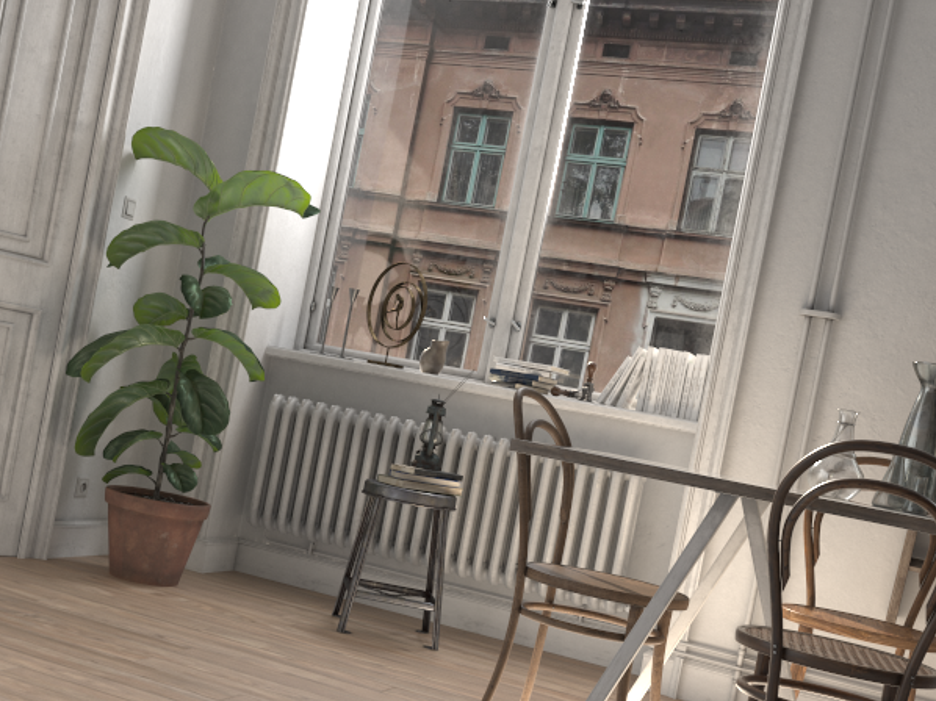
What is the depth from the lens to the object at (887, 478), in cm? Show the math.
Edge pixels: (896, 455), (888, 509)
Actual size across the line of sight ≈ 13.6 cm
Size in pixels = √((896 - 888)² + (509 - 455)²) = 55 px
Focal length ≈ 1390 px
Distance = focal length · actual size / size in pixels = 1390 · 13.6 / 55 = 343.7 cm
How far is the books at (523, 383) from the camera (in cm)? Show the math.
Edge pixels: (492, 379), (553, 384)
Actual size across the line of sight ≈ 23.8 cm
Size in pixels = √((553 - 492)² + (384 - 379)²) = 61 px
Distance = focal length · actual size / size in pixels = 1390 · 23.8 / 61 = 542.3 cm
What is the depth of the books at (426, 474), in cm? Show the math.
Edge pixels: (389, 469), (462, 476)
Actual size across the line of sight ≈ 26.1 cm
Size in pixels = √((462 - 389)² + (476 - 469)²) = 73 px
Distance = focal length · actual size / size in pixels = 1390 · 26.1 / 73 = 497.0 cm
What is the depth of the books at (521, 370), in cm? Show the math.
Edge pixels: (491, 367), (553, 372)
Actual size across the line of sight ≈ 23.9 cm
Size in pixels = √((553 - 491)² + (372 - 367)²) = 62 px
Distance = focal length · actual size / size in pixels = 1390 · 23.9 / 62 = 535.8 cm
